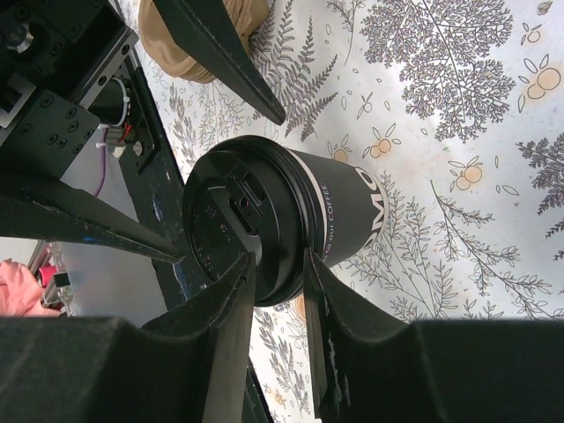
distance camera to point (262, 62):
31.5 cm
point (482, 291) camera depth:
21.0 cm
nearest to cam (point (334, 332)|point (469, 99)):
Point (334, 332)
point (471, 234) depth (from camera):
21.2 cm
point (390, 152) depth:
24.2 cm
point (262, 62) to point (482, 291) dist:
25.6 cm
point (489, 98) distance to camera:
19.9 cm
